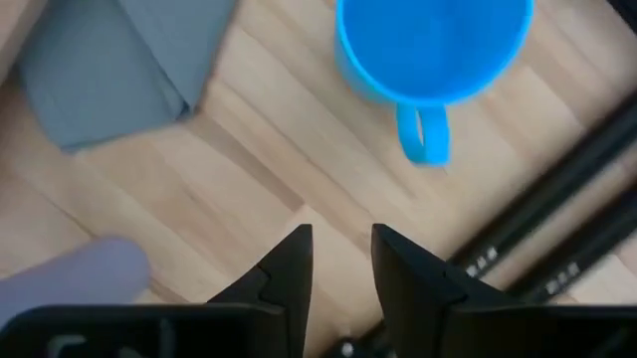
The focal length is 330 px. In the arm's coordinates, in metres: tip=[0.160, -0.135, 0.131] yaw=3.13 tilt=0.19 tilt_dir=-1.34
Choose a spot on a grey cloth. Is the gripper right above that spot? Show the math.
Grey cloth: at (115, 61)
Going straight down, the gripper lands at: (339, 172)
Error right in the picture ≈ -0.158 m
Error up in the picture ≈ 0.082 m
Picture right, in the arm's axes = (cos(yaw), sin(yaw)) = (cos(3.13), sin(3.13)) = (-1.000, 0.012)
Picture up, in the arm's axes = (-sin(yaw), cos(yaw)) = (-0.012, -1.000)
Move = error right × picture right + error up × picture up = -0.158 × (-1.000, 0.012) + 0.082 × (-0.012, -1.000) = (0.157, -0.084) m
New position = tip + move = (0.160, -0.135) + (0.157, -0.084) = (0.317, -0.219) m
Length of the move = √(0.157² + (-0.084)²) = 0.178 m
Lined up (within 0.02 m)? 0.178 ≥ 0.02, so no
